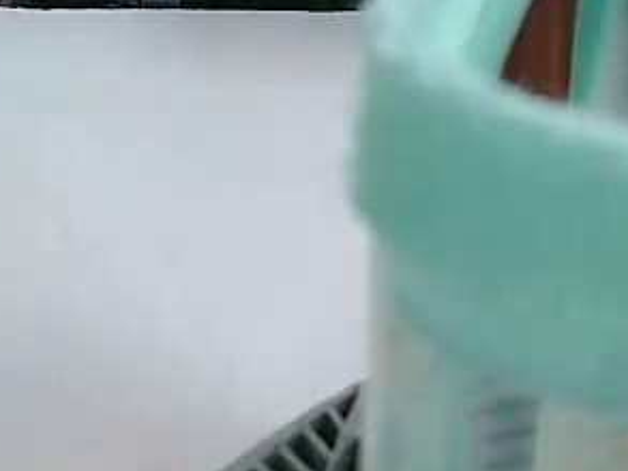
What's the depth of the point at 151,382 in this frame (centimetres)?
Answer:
31.9 centimetres
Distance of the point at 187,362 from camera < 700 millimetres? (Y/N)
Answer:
Y
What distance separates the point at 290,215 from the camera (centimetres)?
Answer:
37.9 centimetres
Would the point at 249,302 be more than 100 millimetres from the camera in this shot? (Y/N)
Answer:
Y
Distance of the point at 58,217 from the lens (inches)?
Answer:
15.0 inches
